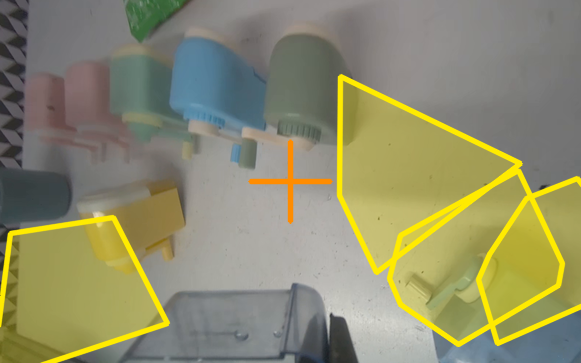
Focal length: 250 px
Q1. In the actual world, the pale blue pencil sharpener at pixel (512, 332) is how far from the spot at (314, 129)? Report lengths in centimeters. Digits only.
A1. 17.3

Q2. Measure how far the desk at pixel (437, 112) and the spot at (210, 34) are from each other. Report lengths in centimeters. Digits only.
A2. 20.4

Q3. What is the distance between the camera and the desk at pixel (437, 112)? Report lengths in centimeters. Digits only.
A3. 20.5

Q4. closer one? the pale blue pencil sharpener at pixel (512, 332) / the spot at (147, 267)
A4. pale blue pencil sharpener at pixel (512, 332)

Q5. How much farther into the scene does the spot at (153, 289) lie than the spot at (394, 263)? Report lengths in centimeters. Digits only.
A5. 11.8

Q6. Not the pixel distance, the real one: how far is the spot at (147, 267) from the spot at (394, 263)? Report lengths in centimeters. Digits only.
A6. 31.0

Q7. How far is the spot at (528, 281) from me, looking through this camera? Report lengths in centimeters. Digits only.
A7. 13.8

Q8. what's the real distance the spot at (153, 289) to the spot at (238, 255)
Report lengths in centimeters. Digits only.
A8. 14.2

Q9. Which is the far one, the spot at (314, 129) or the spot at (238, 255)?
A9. spot at (238, 255)

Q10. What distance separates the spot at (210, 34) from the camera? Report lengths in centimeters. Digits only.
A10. 21.8

